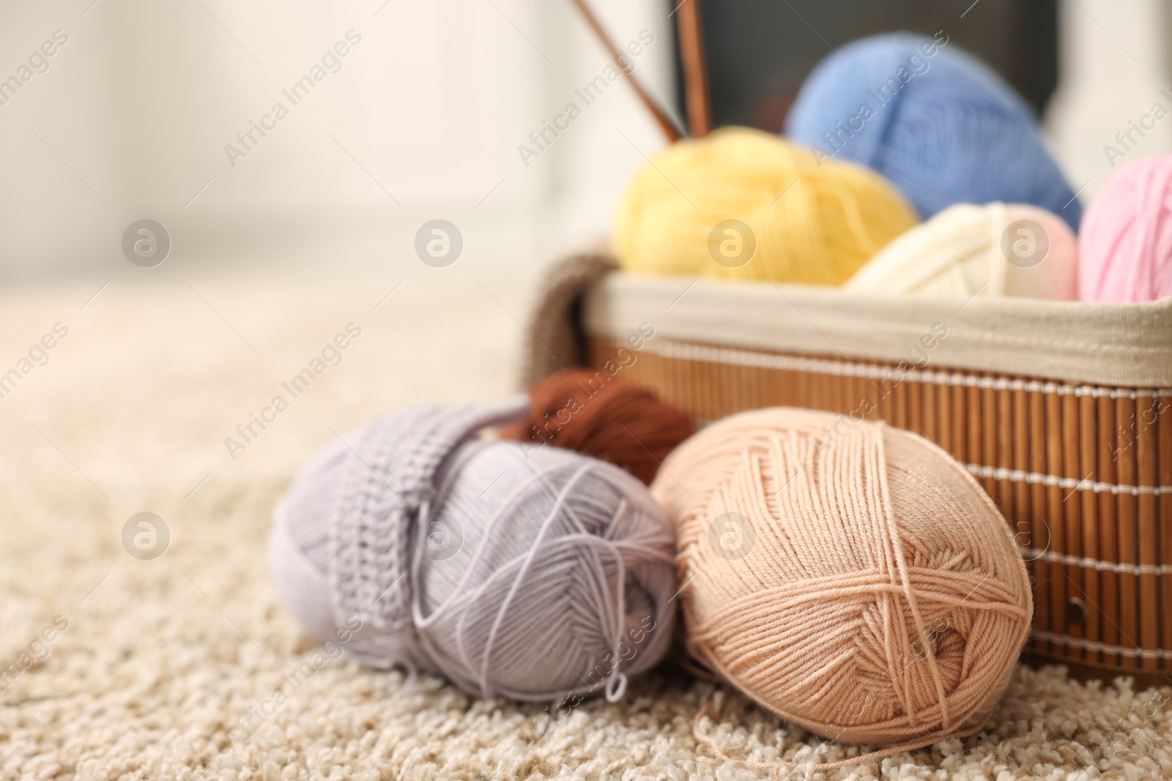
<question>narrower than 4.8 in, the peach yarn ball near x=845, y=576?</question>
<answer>yep</answer>
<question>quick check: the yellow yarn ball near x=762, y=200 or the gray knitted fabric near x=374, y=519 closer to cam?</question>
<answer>the gray knitted fabric</answer>
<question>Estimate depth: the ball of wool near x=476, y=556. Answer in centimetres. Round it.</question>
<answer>47 cm</answer>
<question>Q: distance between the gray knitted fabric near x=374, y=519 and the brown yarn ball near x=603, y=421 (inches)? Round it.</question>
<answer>4 in</answer>
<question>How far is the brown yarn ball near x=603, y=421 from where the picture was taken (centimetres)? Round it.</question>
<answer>54 cm</answer>
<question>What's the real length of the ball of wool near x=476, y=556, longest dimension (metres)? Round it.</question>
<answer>0.13 m</answer>
